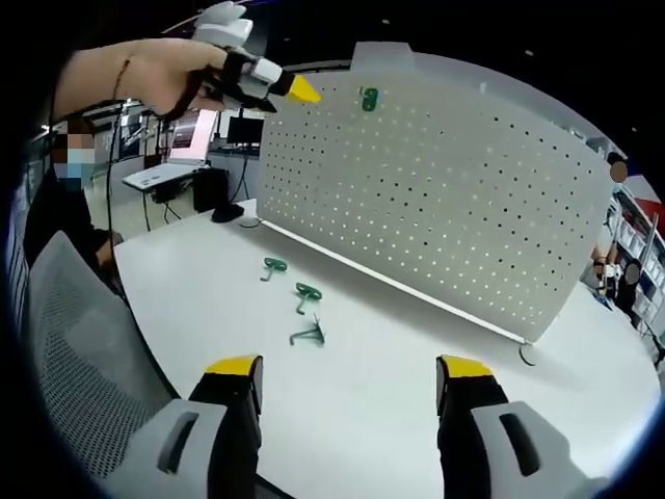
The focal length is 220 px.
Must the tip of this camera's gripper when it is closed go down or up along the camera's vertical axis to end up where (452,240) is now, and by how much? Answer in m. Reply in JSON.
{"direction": "up", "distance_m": 0.079}

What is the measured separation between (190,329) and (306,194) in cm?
33.4

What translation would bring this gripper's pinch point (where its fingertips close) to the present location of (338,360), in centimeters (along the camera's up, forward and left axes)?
(-7.2, 11.9, 2.0)

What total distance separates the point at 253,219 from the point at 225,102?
38.5 cm

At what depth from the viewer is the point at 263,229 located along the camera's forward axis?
20.36 inches

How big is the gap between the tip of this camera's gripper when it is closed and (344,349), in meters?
0.150

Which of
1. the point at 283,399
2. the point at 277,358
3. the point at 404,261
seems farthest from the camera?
the point at 404,261

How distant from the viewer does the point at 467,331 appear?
0.321 metres

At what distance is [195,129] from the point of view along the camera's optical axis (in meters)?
0.572

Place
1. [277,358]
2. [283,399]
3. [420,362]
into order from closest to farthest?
[283,399], [277,358], [420,362]

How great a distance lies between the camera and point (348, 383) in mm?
219

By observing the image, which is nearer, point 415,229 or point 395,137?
point 395,137

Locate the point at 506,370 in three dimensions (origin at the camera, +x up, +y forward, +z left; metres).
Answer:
(-0.184, 0.243, -0.257)

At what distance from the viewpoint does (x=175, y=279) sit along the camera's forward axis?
29.6cm

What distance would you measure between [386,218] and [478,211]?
0.157m

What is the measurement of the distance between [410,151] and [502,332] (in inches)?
14.27

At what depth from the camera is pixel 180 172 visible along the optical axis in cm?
53.7

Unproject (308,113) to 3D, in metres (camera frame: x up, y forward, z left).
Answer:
(0.283, 0.371, 0.074)

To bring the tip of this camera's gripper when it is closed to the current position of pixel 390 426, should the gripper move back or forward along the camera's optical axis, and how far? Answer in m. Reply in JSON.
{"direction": "forward", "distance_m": 0.047}

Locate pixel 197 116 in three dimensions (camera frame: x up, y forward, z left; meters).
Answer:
(0.517, 0.561, 0.549)

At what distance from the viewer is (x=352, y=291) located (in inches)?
14.58

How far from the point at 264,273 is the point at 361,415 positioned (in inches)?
10.87

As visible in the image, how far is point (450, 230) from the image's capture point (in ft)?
1.047

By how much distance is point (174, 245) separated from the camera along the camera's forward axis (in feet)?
1.229

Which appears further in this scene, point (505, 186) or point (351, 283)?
point (351, 283)

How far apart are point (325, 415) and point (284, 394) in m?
0.049
